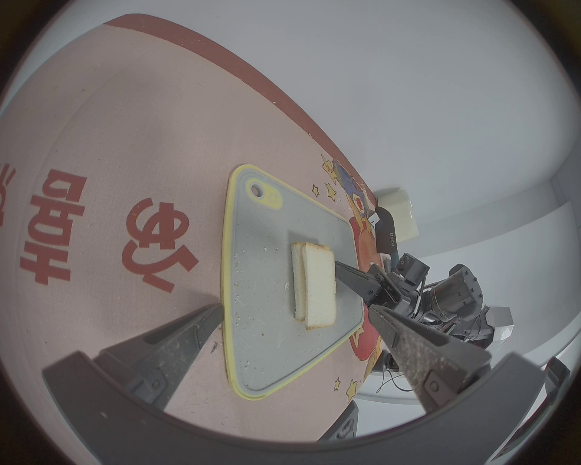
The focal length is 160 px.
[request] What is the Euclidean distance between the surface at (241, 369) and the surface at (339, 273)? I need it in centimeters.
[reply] about 15 cm
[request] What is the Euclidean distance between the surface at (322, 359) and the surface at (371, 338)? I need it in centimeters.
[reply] about 20 cm
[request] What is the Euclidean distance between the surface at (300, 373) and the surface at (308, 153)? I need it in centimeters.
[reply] about 31 cm
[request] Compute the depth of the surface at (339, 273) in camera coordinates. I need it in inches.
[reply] about 8 in
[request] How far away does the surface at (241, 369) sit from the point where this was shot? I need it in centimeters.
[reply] about 8 cm
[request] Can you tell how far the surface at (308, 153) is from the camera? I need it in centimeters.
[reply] about 26 cm
